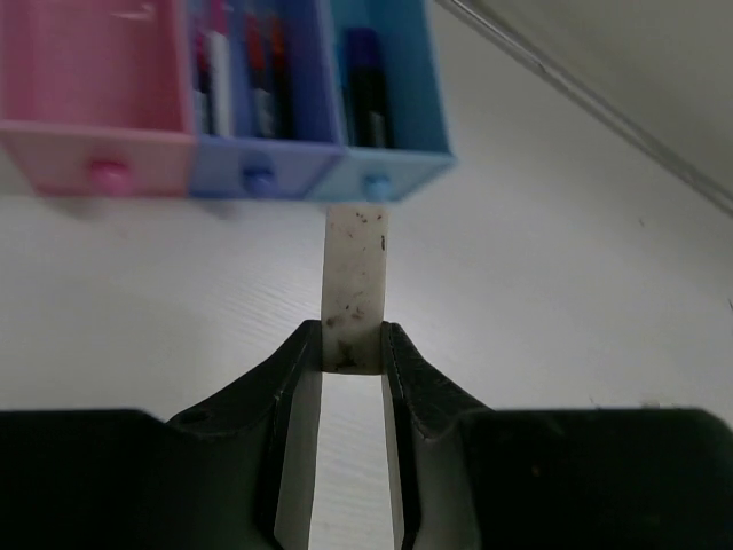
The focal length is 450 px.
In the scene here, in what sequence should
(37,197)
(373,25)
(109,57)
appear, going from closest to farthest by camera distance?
(37,197) → (109,57) → (373,25)

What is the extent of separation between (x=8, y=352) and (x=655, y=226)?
54.9 centimetres

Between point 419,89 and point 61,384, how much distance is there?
26.8 cm

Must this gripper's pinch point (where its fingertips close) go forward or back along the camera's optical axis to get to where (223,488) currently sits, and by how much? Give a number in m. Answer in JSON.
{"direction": "back", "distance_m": 0.095}

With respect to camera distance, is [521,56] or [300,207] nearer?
[300,207]

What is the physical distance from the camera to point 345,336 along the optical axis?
0.14 metres

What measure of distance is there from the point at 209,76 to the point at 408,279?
18.5 centimetres

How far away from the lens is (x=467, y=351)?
1.097ft

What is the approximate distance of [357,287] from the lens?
0.468 feet

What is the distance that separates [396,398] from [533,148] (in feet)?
1.26

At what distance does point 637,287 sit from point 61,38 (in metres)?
0.49

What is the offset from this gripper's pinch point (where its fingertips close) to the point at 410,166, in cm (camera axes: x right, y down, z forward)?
(3.0, -8.4, 11.5)

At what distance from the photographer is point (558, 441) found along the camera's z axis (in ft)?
0.11

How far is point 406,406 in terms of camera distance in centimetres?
7.9

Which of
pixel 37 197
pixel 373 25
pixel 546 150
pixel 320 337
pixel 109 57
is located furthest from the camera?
pixel 546 150

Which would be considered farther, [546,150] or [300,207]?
[546,150]

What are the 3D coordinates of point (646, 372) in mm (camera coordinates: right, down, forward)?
(260, 86, 417)

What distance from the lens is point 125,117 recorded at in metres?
0.26

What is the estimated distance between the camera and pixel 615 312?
16.31 inches

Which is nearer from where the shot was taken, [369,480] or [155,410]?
[155,410]

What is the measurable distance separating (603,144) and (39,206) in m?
0.48

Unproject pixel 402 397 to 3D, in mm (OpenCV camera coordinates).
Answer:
(6, 22, 84)

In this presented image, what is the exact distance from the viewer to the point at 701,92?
1.471 ft

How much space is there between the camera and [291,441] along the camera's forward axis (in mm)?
90

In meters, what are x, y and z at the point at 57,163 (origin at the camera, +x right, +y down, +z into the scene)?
(-0.145, -0.055, 0.206)

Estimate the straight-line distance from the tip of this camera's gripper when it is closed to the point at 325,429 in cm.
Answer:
15.0

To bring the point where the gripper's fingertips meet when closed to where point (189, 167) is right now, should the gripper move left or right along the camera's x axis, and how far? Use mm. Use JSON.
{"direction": "left", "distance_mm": 87}
